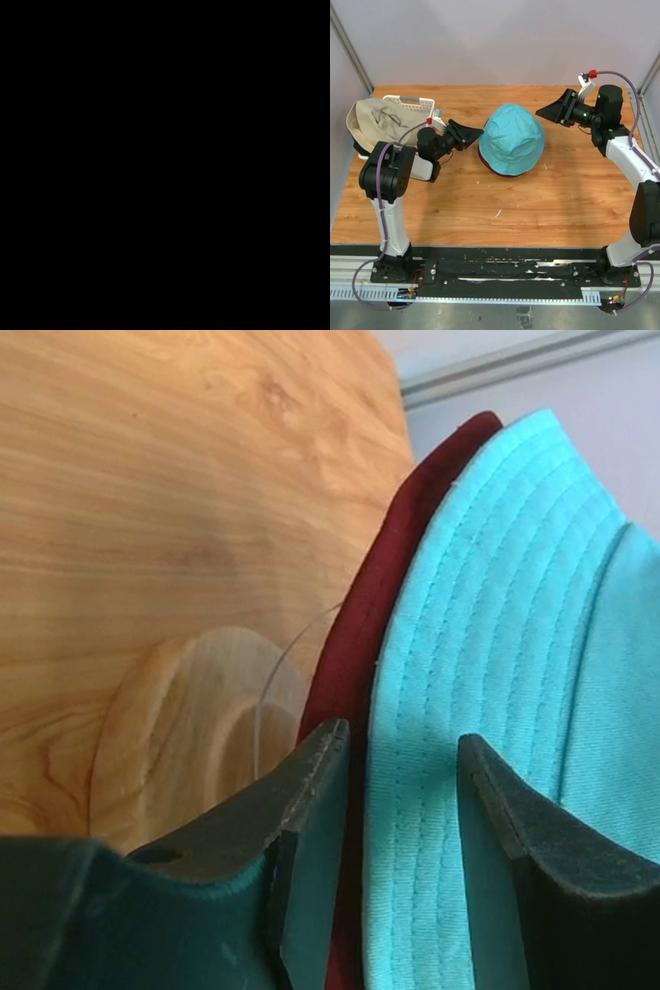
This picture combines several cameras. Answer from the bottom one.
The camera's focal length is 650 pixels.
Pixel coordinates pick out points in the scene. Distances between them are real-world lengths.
- point (x=219, y=621) to point (x=89, y=483) dist: 8.6 cm
- camera proximity the wooden stand at (x=195, y=731) vs the teal brim at (x=433, y=673): the teal brim
- point (x=193, y=815) farther than point (x=315, y=801) by: 13.2 cm
- point (x=89, y=483) depth: 24.7 cm
- larger camera distance point (x=219, y=621) or point (x=544, y=664): point (x=219, y=621)
- viewer distance to point (x=167, y=344): 31.2 cm
- estimated 3D distance, point (x=544, y=664) to the wooden stand at (x=195, y=731): 13.0 cm
